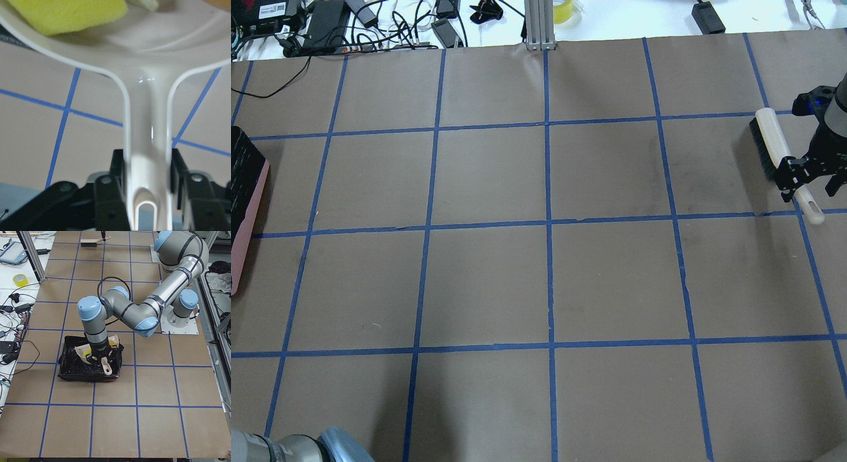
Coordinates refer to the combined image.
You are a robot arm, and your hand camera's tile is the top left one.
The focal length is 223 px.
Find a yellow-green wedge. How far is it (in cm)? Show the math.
Position in the image: (68, 14)
Edges: (23, 18), (120, 18)
Span in pixels = 120 - 23 = 97 px
Actual span ≈ 6.8 cm
Depth = focal length * actual span / span in pixels = 223 * 6.8 / 97 = 15.6 cm
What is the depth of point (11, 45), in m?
0.363
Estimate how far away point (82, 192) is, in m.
0.104
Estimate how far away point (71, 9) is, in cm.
15.4
